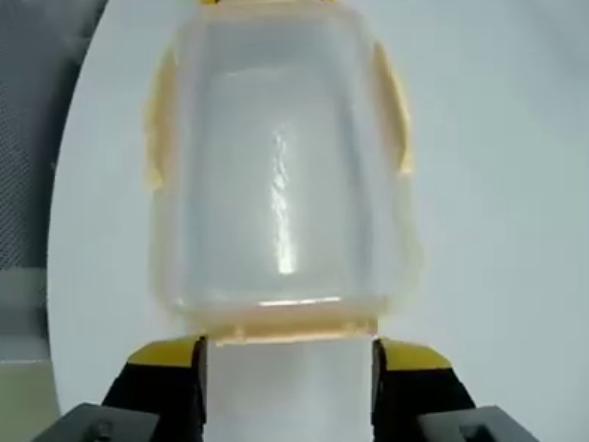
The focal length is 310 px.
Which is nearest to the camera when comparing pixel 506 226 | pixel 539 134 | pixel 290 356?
pixel 290 356

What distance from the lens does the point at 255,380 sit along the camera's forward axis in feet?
0.56

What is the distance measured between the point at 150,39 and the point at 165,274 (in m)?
0.21

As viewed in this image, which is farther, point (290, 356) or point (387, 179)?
point (387, 179)

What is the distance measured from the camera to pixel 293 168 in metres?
0.21

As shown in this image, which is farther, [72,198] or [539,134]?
[539,134]

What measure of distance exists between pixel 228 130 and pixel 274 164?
0.04 metres

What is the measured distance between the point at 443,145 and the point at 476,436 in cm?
21.0

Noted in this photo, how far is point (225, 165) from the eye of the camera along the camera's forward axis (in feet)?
0.66

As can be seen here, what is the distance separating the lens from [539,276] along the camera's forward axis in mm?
195

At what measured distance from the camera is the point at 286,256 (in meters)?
0.19

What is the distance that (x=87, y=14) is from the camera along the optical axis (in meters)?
0.24

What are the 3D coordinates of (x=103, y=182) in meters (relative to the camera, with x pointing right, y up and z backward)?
(-0.136, 0.026, -0.194)

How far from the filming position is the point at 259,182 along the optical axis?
0.20 metres

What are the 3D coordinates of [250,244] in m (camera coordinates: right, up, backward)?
(-0.026, -0.014, -0.188)

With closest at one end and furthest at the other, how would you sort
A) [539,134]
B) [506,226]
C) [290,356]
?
1. [290,356]
2. [506,226]
3. [539,134]

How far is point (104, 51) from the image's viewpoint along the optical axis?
0.22 metres

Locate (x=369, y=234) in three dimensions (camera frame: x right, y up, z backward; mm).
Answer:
(47, -9, -193)

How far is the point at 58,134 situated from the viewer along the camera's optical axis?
22.6 centimetres

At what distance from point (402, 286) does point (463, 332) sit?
5.9 cm

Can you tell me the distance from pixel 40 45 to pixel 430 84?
0.37m

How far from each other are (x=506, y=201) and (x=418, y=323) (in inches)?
4.75

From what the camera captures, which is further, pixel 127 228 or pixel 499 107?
pixel 499 107
